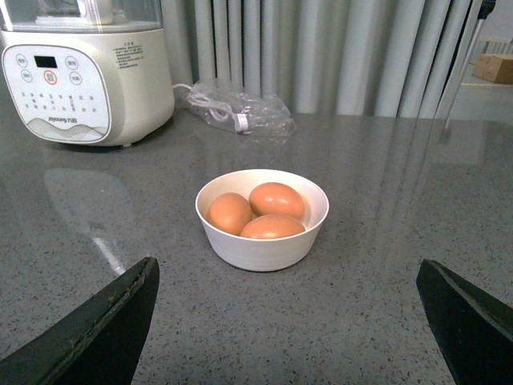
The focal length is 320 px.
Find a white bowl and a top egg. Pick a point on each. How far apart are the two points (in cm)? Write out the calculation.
White bowl: at (244, 253), depth: about 25.2 cm
Top egg: at (271, 196), depth: about 30.6 cm
Difference in the image plane: about 5.0 cm
Depth difference = 30.6 - 25.2 = 5.4 cm
Total distance = sqrt(difference in the image plane^2 + depth difference^2) = sqrt(5.0^2 + 5.4^2) = 7.4 cm
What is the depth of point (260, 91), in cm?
69.3
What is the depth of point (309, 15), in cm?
60.7
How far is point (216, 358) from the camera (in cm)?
20.7
